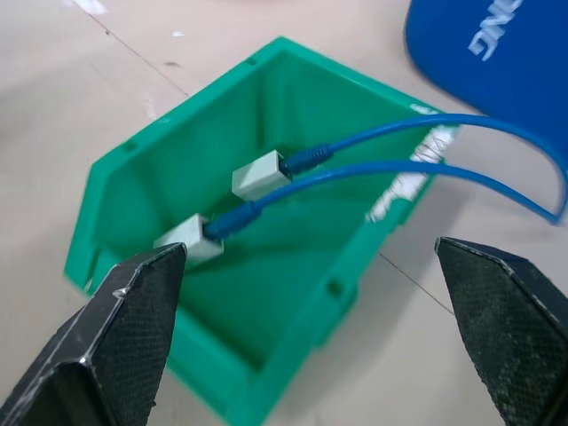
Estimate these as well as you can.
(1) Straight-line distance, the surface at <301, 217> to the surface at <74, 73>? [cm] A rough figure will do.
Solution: 25
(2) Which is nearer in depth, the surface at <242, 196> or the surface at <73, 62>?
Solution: surface at <242, 196>
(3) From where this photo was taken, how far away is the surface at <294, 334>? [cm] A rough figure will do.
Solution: 12
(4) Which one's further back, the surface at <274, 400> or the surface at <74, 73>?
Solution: surface at <74, 73>
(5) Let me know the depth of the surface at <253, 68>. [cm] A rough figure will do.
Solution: 18
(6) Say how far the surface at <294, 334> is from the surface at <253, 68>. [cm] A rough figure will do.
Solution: 14
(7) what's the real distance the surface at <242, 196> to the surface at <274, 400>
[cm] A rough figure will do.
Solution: 11
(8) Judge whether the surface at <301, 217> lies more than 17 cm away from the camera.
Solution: Yep
